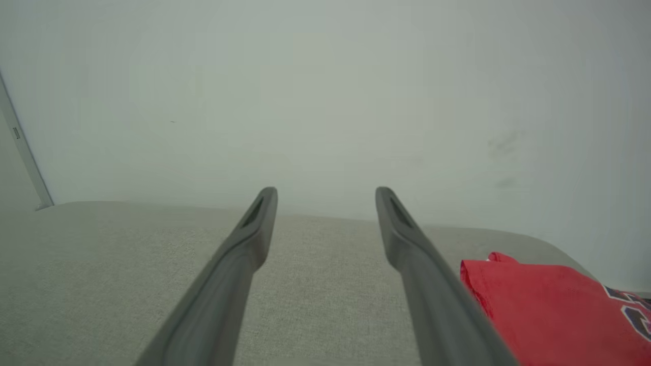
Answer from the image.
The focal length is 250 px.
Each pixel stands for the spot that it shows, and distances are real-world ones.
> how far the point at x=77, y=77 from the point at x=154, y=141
About 29.6 centimeters.
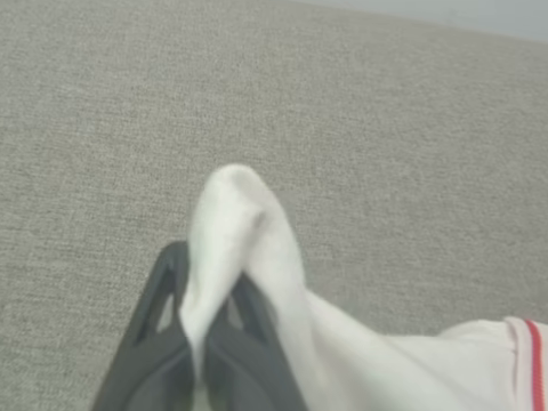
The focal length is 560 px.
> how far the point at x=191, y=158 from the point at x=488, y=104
About 18.2 centimeters.
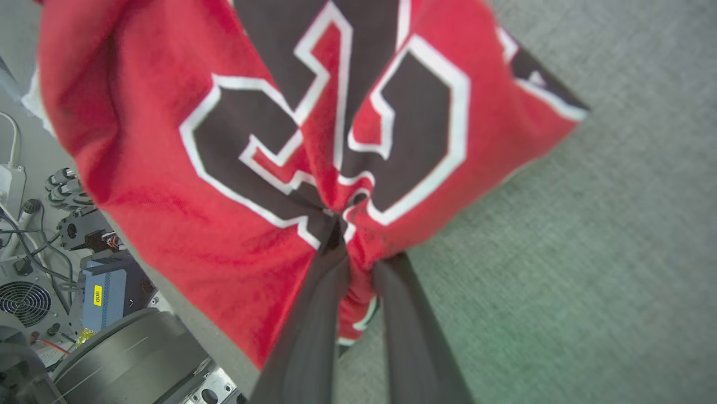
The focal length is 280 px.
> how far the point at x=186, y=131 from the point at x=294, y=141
About 5.2 centimeters.
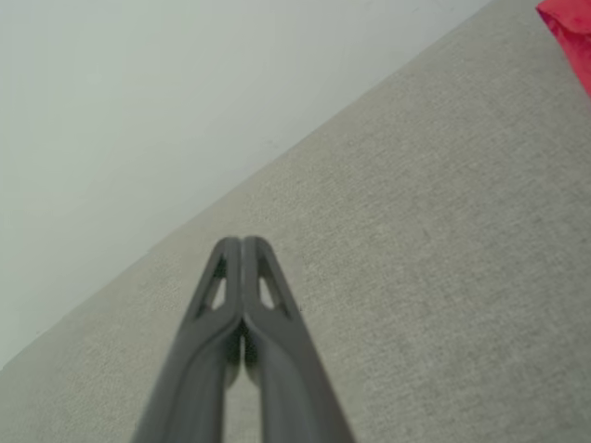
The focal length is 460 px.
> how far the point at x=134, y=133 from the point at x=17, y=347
About 60.8 centimeters.
